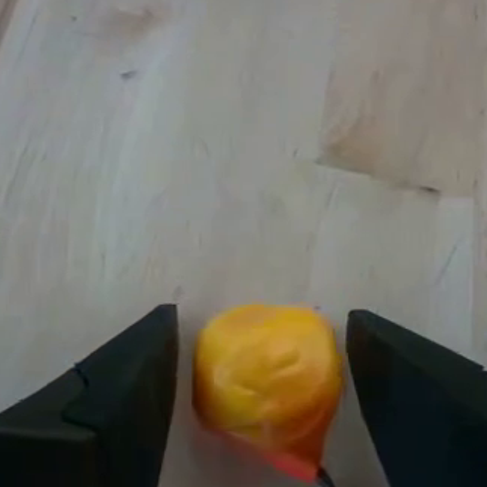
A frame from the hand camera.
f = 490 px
Input: Quick one: depth of the orange fruit? No need to be exact.
Output: 9 centimetres
Input: will need to grip the orange fruit, how wide is it
No need to be exact.
Output: 3 centimetres
